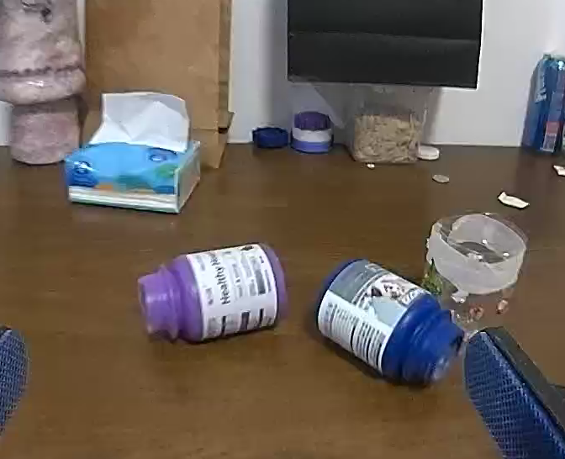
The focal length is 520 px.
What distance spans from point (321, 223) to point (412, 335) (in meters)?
0.25

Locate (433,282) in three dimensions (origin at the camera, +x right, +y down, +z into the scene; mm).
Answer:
(108, 39, 361)

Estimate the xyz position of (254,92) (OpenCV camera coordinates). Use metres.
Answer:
(-0.041, -0.203, 0.751)

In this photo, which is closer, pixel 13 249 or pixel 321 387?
pixel 321 387

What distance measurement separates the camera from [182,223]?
1.778ft

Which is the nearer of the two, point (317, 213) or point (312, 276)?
point (312, 276)

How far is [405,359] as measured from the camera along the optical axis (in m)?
0.32

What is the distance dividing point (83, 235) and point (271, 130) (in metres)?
0.36

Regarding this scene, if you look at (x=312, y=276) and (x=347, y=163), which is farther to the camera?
(x=347, y=163)

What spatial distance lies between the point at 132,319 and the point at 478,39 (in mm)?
528

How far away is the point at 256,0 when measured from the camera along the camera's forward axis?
68.4cm

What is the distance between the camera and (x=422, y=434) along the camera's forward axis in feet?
1.00

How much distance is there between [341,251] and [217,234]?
0.412ft

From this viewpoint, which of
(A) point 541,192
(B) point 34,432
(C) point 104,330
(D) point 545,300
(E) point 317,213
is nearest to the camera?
(B) point 34,432

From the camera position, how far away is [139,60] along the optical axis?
2.114 feet

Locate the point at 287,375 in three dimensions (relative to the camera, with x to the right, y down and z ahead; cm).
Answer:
(0.4, 10.2, 35.2)

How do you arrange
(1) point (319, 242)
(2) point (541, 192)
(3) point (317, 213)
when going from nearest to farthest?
(1) point (319, 242) < (3) point (317, 213) < (2) point (541, 192)

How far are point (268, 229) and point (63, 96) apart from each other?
33.8 cm

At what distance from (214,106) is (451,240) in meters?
0.40

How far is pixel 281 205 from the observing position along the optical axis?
1.939 ft

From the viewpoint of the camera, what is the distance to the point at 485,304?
0.34 meters

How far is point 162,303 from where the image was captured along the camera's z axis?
34.4 centimetres

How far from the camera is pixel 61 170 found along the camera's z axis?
0.65 m
